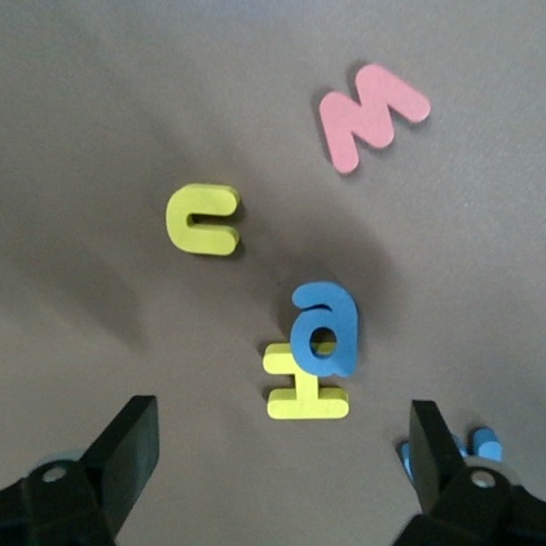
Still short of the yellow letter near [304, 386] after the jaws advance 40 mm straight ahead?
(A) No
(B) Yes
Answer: A
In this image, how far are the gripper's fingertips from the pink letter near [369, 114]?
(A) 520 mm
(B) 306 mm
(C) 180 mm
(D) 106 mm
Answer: D
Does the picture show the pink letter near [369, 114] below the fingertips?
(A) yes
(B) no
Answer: B
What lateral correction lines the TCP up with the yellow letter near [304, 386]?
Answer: 6 mm right
